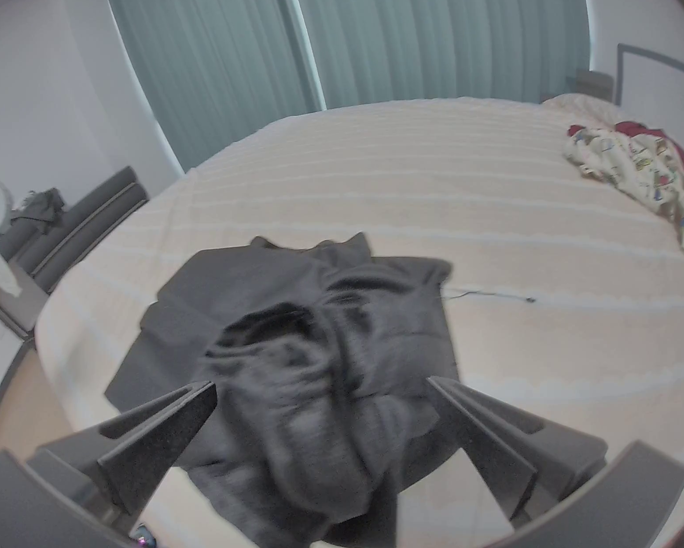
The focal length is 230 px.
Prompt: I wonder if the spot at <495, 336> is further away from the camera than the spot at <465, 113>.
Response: no

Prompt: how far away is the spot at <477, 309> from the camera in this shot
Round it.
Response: 7 in

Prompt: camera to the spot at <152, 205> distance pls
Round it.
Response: 21 in

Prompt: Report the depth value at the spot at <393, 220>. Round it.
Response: 10 in

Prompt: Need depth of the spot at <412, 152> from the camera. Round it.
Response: 16 in

